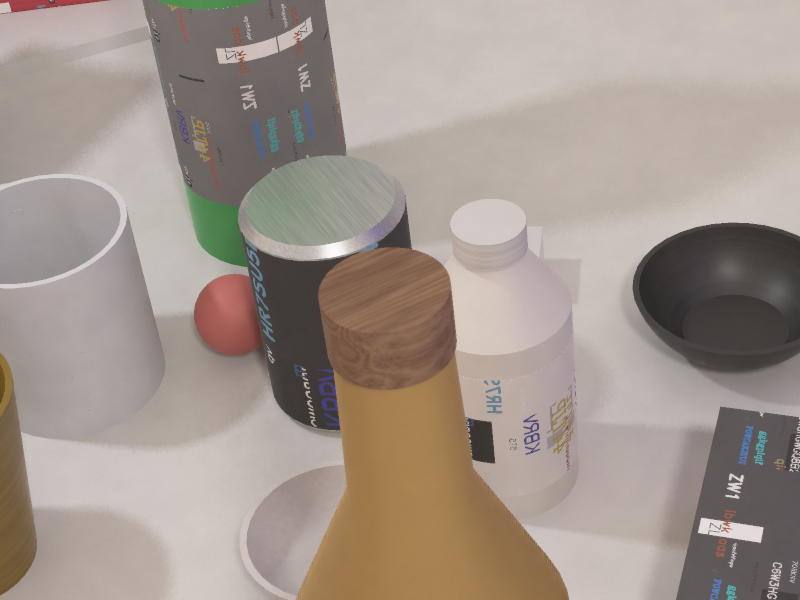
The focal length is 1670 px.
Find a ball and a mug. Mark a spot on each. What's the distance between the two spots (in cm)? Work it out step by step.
Ball: at (228, 315), depth: about 79.5 cm
Mug: at (78, 316), depth: about 74.6 cm
Offset in the image plane: about 6.2 cm
Depth offset = 79.5 - 74.6 = 4.9 cm
Distance = sqrt(offset in the image plane^2 + depth offset^2) = sqrt(6.2^2 + 4.9^2) = 7.9 cm
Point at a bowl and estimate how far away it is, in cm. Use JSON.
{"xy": [724, 294], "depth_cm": 81.4}
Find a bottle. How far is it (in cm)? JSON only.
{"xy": [513, 359], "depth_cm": 66.1}
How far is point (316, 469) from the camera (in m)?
0.72
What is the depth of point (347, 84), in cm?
100.1
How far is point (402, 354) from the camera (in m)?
0.37
